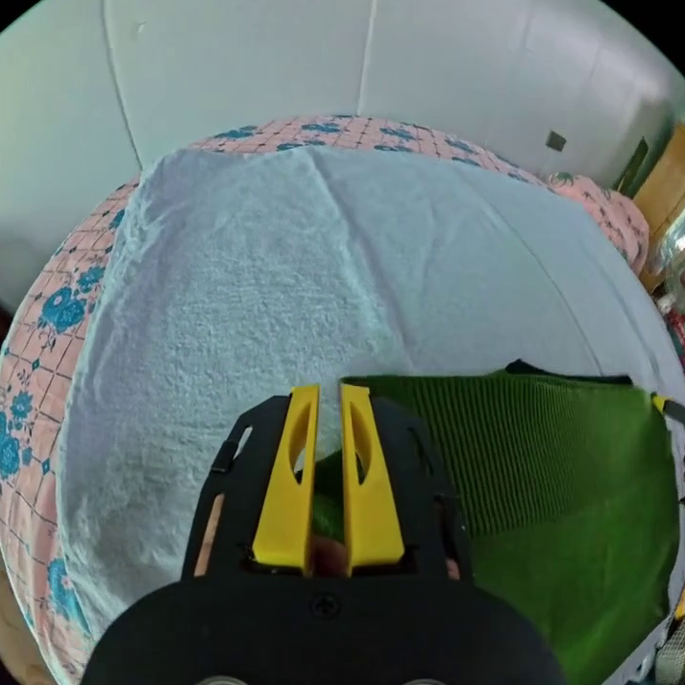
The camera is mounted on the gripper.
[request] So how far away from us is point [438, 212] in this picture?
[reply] ~0.405 meters
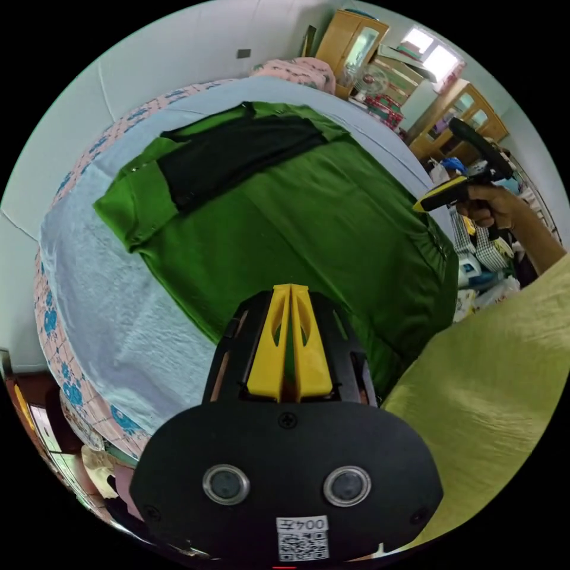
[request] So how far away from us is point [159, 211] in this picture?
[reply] ~0.208 meters
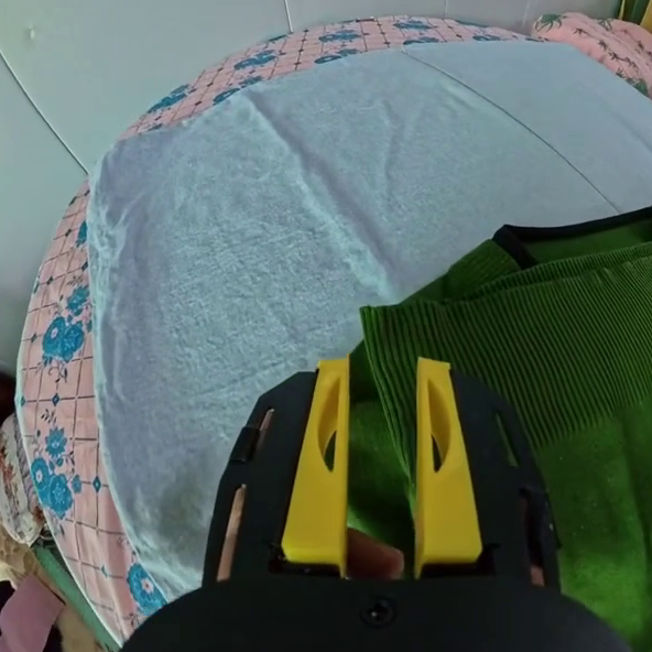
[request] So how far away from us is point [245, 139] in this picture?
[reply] ~0.415 meters
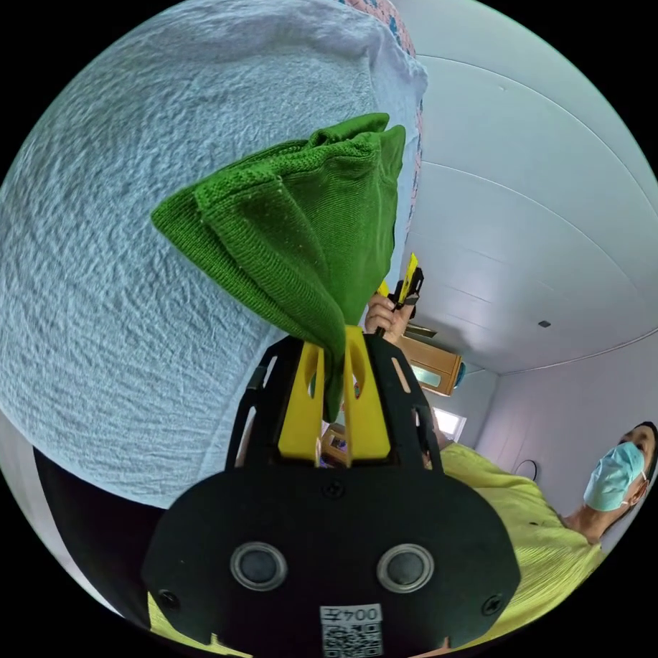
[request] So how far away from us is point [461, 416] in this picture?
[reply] ~3.114 meters
